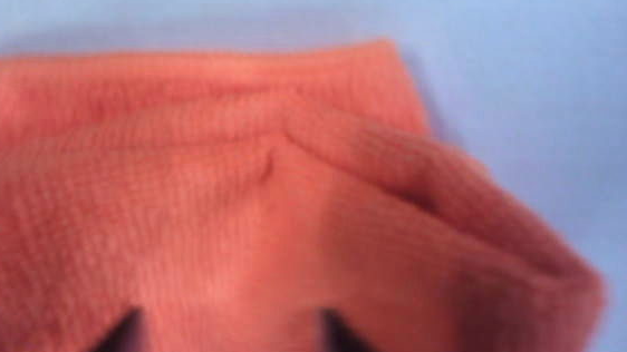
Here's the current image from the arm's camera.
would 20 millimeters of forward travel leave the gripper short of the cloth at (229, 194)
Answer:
yes
